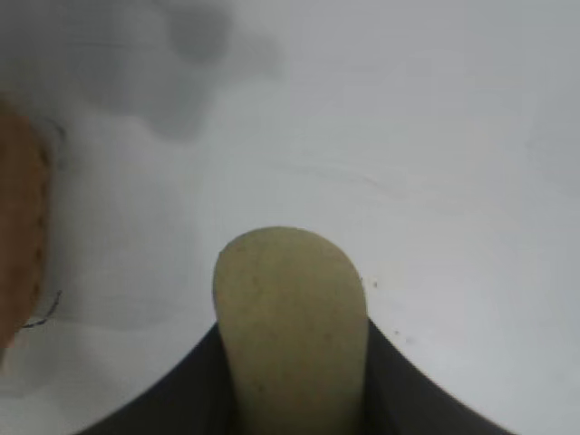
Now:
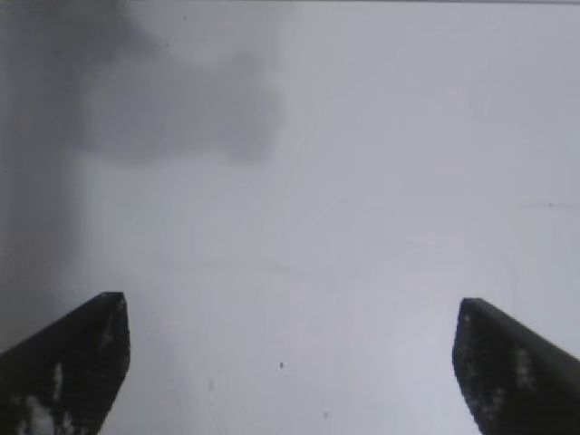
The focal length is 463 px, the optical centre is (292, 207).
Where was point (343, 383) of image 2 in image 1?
[426, 321]
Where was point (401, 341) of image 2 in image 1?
[487, 290]
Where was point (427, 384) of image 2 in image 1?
[504, 334]
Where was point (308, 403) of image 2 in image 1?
[389, 334]
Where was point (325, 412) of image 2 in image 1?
[404, 345]
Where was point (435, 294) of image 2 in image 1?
[528, 252]
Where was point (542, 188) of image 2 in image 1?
out of view
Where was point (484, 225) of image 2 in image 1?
out of view
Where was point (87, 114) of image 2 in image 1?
[228, 24]
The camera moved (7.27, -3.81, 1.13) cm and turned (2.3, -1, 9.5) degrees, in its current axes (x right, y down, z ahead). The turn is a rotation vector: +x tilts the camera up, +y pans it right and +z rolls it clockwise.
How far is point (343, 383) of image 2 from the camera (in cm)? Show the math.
In image 1: (426, 321)
Lens distortion: small
With the camera's turn undone = (426, 321) rotated by (-2.3, 1, -9.5) degrees = (455, 317)
Disparity in x = 455 - 343 = 112 px
Pixels from centre = 455 - 292 = 163 px
Depth = (focal length × move right - pixels from centre × move ahead) / disparity = (463 × 7.27 - 163 × 1.13) / 112 = (3366.01 - 184.19) / 112 = 3181.82 / 112 = 28.4 cm
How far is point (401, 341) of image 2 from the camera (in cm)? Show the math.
In image 1: (487, 290)
Lens distortion: small
With the camera's turn undone = (487, 290) rotated by (-2.3, 1, -9.5) degrees = (511, 275)
Disparity in x = 511 - 401 = 110 px
Pixels from centre = 511 - 292 = 219 px
Depth = (focal length × move right - pixels from centre × move ahead) / disparity = (463 × 7.27 - 219 × 1.13) / 110 = (3366.01 - 247.47) / 110 = 3118.54 / 110 = 28.4 cm
